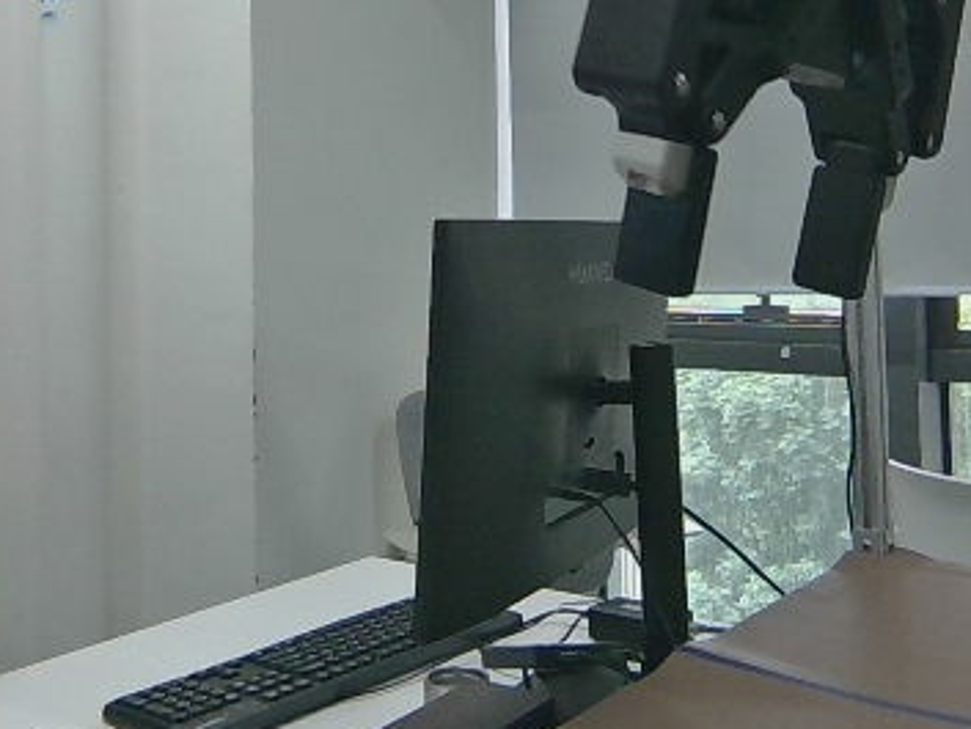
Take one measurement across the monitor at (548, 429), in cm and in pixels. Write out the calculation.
True span: about 31.5 cm
Opposite edges: (548, 221), (548, 584)
Span in the image = 584 - 221 = 363 px
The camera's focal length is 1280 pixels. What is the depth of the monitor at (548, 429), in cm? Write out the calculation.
Distance from the camera = focal length * true span / span in the image = 1280 * 31.5 / 363 = 111.1 cm
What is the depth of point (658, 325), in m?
1.34
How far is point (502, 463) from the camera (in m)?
1.02
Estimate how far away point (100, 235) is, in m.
2.47
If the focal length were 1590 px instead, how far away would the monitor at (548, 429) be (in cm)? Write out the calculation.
Distance from the camera = focal length * true span / span in the image = 1590 * 31.5 / 363 = 138.0 cm
